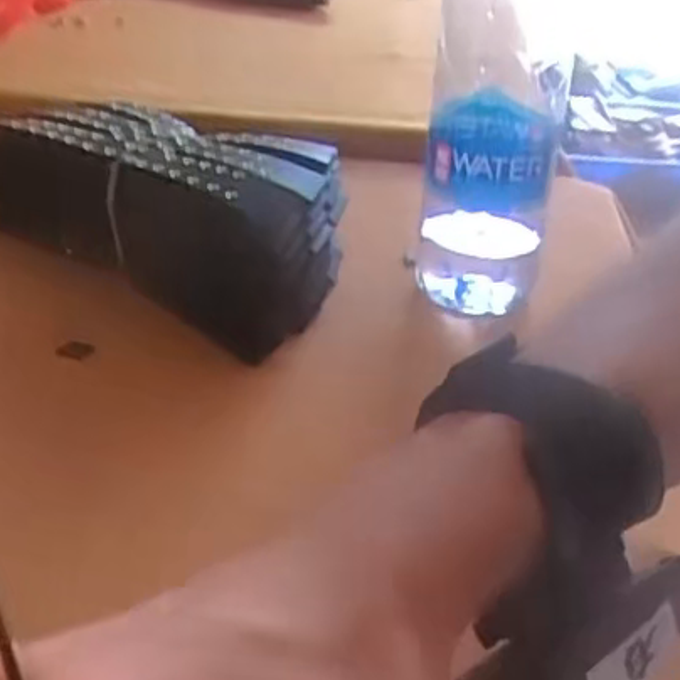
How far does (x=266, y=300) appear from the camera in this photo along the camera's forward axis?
1.569 ft

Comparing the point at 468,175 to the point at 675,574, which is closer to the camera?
the point at 675,574

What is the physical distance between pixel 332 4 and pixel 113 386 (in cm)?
83.5

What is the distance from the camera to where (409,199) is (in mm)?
748

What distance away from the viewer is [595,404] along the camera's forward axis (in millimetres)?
252

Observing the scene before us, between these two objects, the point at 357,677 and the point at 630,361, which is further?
the point at 630,361

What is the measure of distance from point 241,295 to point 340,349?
5.3 cm

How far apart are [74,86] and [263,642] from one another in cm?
92.8

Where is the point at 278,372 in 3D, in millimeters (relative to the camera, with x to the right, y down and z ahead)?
(-28, 15, 467)

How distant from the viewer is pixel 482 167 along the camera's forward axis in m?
0.49

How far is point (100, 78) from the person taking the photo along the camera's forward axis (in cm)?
102.5

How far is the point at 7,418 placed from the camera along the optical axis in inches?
17.10

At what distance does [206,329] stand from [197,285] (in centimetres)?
2.2

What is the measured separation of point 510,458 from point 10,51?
883mm

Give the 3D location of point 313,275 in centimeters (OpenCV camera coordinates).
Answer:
(-1.3, -3.1, 49.3)

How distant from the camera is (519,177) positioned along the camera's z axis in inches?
19.22

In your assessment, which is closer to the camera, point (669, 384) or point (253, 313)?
point (669, 384)

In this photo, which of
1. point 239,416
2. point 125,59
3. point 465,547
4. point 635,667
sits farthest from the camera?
point 125,59

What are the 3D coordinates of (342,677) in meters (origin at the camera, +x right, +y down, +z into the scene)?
(0.000, 0.061, 0.189)

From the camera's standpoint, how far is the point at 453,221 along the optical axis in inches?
21.09

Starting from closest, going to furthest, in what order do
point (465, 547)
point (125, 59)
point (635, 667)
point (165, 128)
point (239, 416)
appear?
1. point (465, 547)
2. point (635, 667)
3. point (239, 416)
4. point (165, 128)
5. point (125, 59)

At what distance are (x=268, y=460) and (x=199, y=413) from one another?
0.134 feet

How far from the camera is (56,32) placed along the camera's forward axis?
3.211ft
